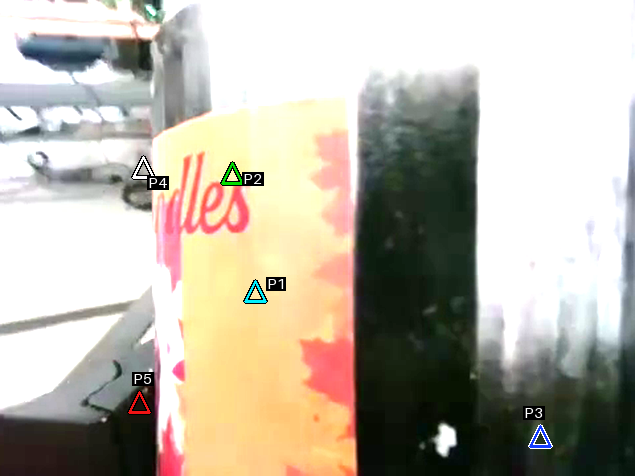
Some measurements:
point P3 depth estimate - 1.9 inches
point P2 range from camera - 2.1 inches
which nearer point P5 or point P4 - Point P5
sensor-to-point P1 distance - 2.0 inches
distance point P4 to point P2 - 105.6 inches
